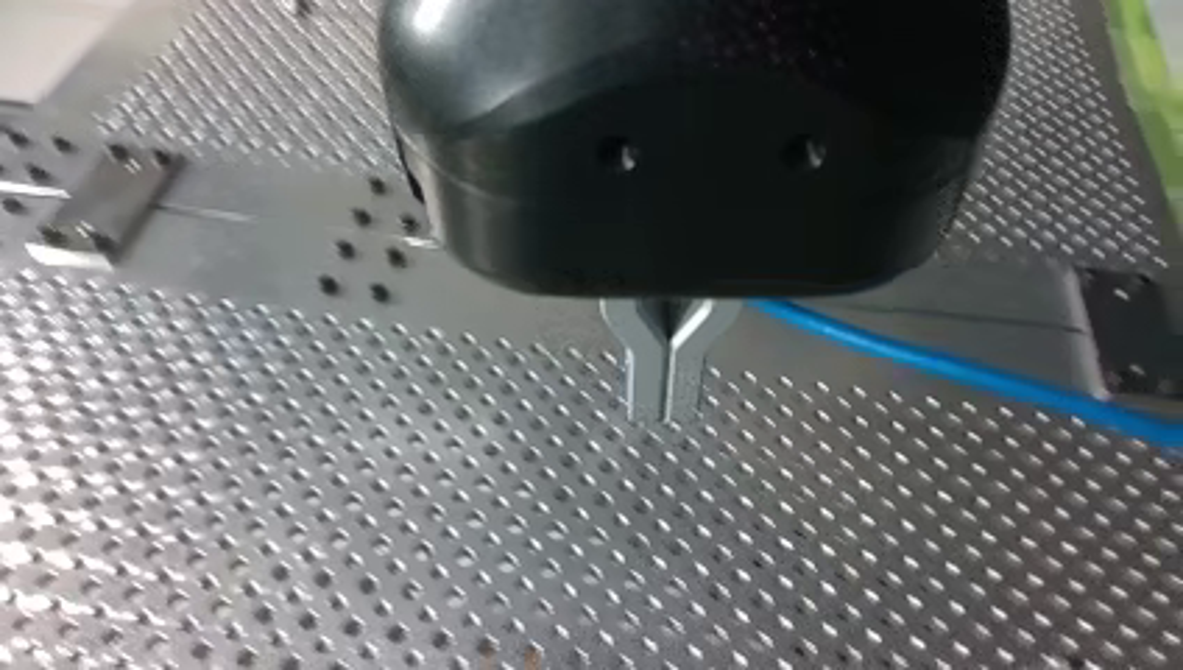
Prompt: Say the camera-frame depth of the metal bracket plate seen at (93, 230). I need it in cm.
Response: About 50.9 centimetres

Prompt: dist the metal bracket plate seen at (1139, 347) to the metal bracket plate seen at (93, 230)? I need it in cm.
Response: About 62.1 centimetres

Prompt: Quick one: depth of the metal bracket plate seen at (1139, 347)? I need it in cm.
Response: About 49.6 centimetres

